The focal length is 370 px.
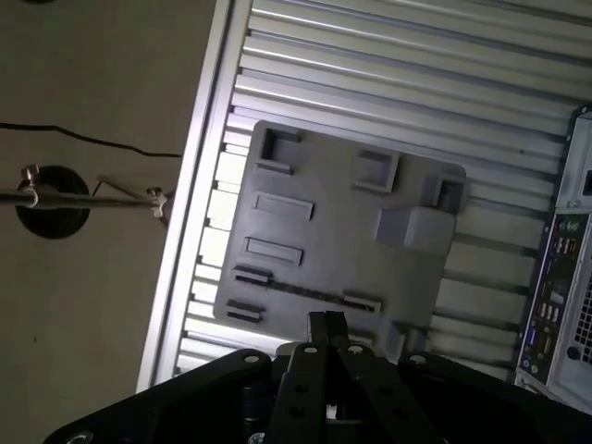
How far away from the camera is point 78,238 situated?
1172 millimetres

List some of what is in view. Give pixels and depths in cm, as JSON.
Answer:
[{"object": "slatted table", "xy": [389, 55], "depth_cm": 36.6}, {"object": "fixture tray", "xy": [342, 231], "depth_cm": 36.5}]

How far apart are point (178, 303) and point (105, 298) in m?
0.949

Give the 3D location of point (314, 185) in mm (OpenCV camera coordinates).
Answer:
(18, -40, 364)

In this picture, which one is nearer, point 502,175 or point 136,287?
point 502,175

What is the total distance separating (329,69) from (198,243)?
0.222 meters

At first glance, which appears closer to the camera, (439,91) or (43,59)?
(439,91)

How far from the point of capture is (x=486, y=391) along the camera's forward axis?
9.3 cm

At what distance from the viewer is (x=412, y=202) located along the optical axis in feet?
1.194

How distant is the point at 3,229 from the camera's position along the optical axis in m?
1.184

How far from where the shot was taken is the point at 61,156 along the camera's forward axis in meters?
1.175

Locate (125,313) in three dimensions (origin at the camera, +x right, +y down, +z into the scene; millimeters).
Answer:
(-552, 281, 1172)

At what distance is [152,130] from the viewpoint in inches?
45.54

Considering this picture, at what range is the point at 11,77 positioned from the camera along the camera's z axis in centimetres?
117.3

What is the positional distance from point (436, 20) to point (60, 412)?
58.87 inches

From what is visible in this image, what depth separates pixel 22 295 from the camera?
1.191m

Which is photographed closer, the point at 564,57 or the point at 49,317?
the point at 564,57

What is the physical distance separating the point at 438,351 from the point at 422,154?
0.667ft
